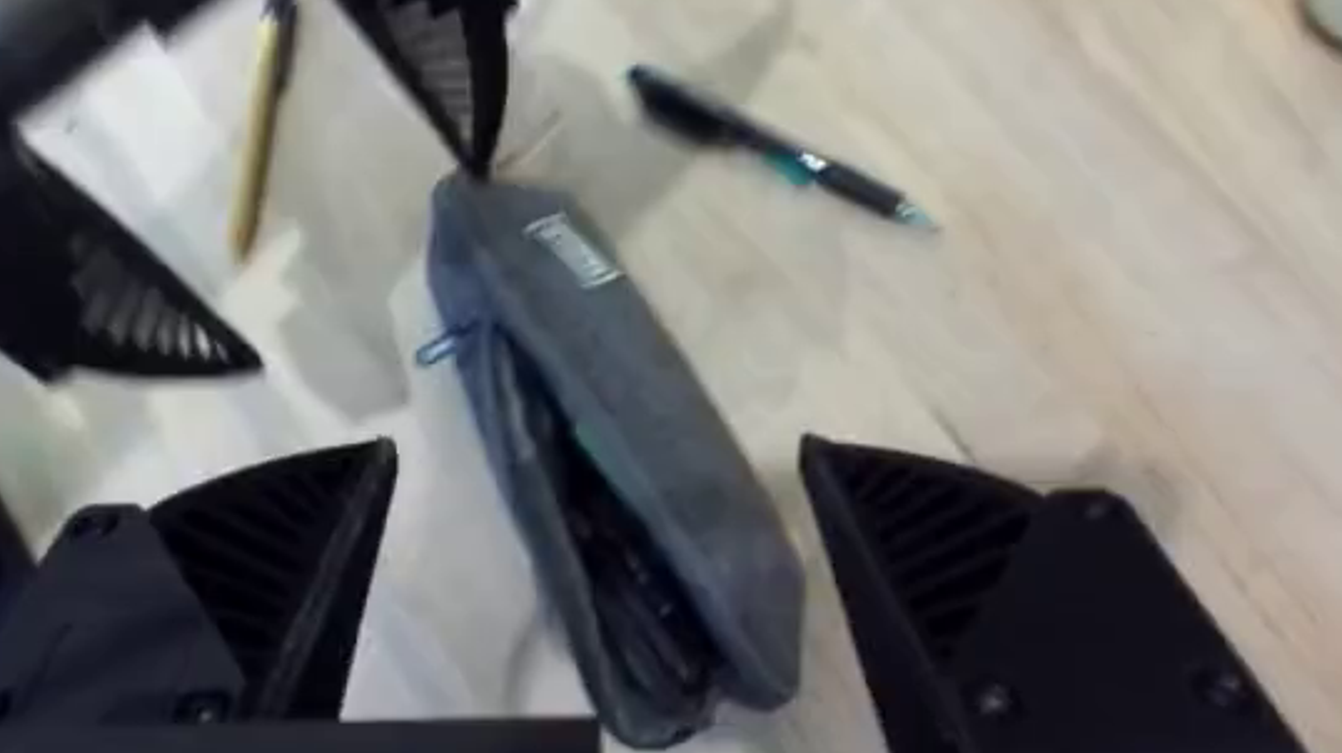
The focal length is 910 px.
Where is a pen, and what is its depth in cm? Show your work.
Location: (679, 108)
Edges: (632, 84), (925, 229)
Apparent size = sqrt((925 - 632)**2 + (229 - 84)**2) = 327 px
Physical size ~ 13.8 cm
Distance = focal length * physical size / apparent size = 910 * 13.8 / 327 = 38.4 cm
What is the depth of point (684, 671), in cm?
34.4
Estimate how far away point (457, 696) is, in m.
0.40
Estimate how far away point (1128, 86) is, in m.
0.36
